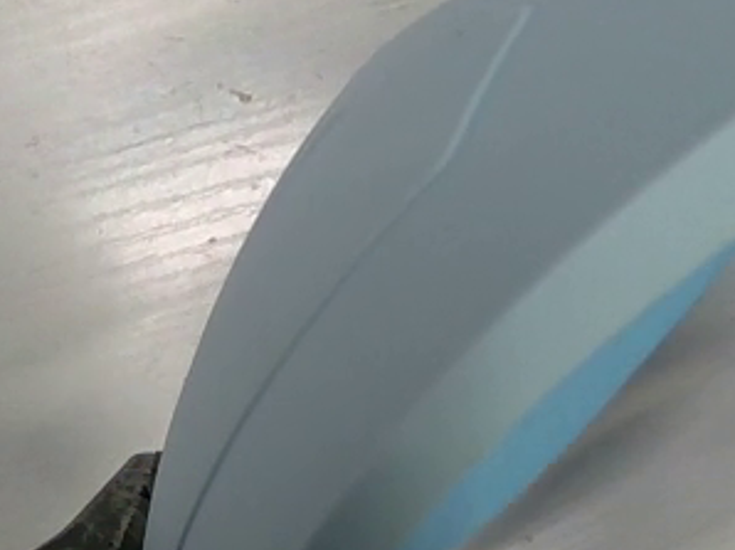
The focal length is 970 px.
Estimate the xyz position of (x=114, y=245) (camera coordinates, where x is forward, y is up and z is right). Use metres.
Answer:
(0.187, 0.006, -0.050)

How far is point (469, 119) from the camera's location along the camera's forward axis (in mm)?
73

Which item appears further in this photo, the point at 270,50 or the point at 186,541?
the point at 270,50

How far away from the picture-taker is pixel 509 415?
0.210ft

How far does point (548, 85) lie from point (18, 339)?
14.1 cm

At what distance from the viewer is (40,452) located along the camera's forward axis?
0.191 metres

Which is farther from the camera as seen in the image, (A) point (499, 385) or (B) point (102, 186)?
(B) point (102, 186)

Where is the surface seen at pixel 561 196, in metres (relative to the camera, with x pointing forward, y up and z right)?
(0.064, 0.005, 0.012)

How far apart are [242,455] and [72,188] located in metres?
0.120

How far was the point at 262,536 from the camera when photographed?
7.0 cm

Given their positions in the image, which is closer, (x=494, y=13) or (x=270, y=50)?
(x=494, y=13)

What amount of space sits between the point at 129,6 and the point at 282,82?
0.033m

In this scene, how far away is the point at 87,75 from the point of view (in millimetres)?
177

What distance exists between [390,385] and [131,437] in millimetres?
146

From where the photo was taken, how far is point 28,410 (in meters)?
0.188

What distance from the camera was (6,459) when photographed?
0.617ft

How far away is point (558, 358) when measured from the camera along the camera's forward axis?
0.207 feet

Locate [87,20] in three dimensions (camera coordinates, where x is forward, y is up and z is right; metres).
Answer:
(0.175, 0.046, -0.051)

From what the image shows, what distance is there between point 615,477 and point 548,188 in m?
0.215

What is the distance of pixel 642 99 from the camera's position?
0.064 m
